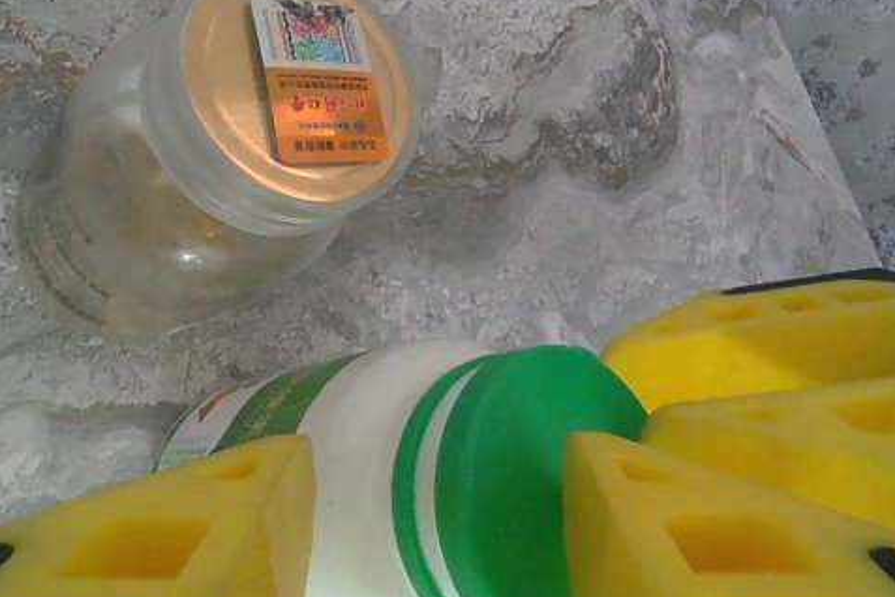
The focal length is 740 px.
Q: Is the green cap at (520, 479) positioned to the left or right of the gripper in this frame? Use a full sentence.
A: Relative to the gripper, the green cap at (520, 479) is on the right.
